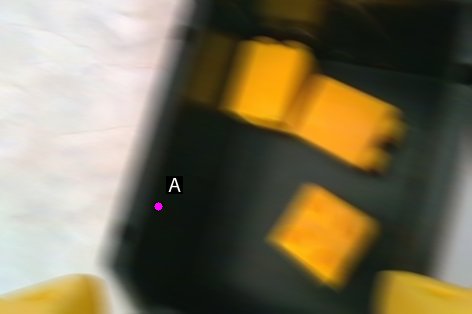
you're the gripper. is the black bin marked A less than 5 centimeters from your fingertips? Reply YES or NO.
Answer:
NO
